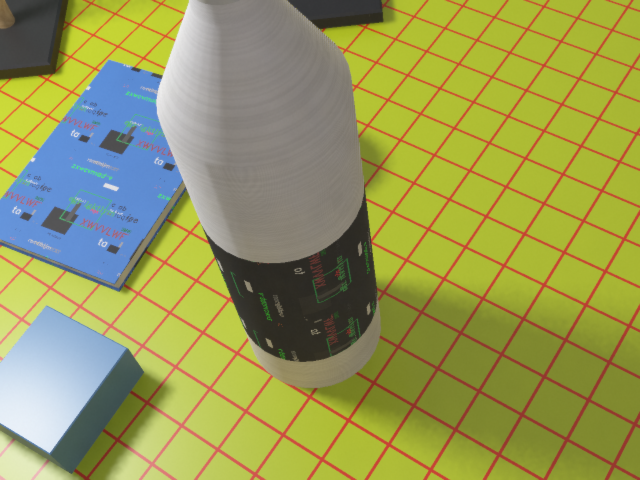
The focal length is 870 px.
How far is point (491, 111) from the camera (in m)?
0.666
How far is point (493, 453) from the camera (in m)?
0.524
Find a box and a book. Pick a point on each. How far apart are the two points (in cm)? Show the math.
Box: pixel (63, 387), depth ≈ 53.8 cm
Book: pixel (97, 182), depth ≈ 65.7 cm
Difference across the image ≈ 13.4 cm
Depth difference = 65.7 − 53.8 = 11.9 cm
Straight-line distance = √(difference across the image² + depth difference²) = √(13.4² + 11.9²) = 17.9 cm
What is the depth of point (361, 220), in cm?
45.1
